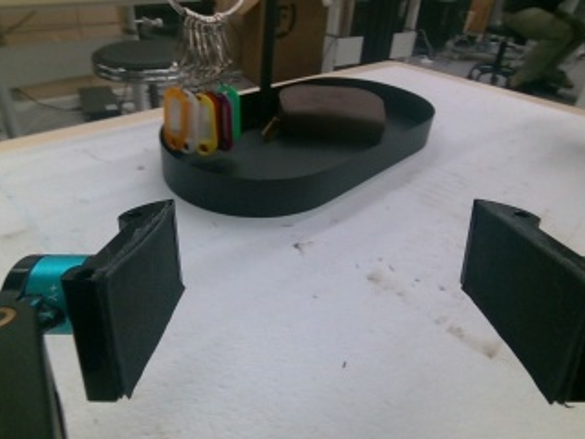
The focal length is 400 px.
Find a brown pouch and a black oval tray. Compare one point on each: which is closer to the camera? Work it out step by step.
Brown pouch: at (326, 112), depth ≈ 38.0 cm
Black oval tray: at (214, 185), depth ≈ 26.3 cm
Comparison: 26.3 < 38.0
Answer: black oval tray
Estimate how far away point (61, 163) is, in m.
0.319
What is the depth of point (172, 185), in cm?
29.0
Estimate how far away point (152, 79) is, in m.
1.046
